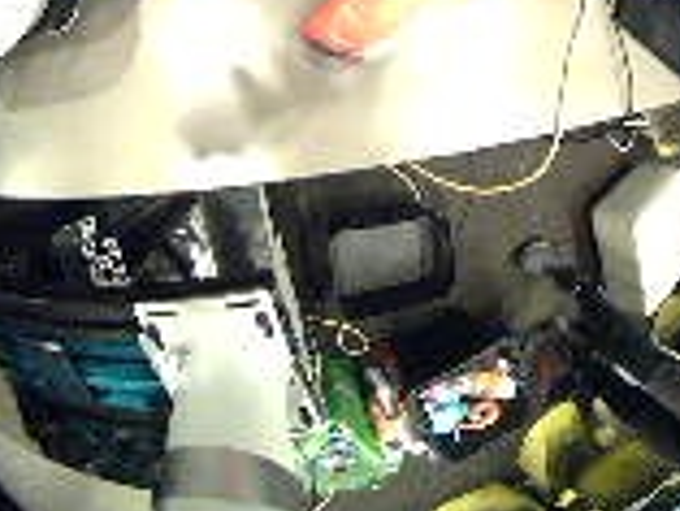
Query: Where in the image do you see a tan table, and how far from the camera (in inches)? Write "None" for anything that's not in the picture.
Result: <205, 49>, 11 inches
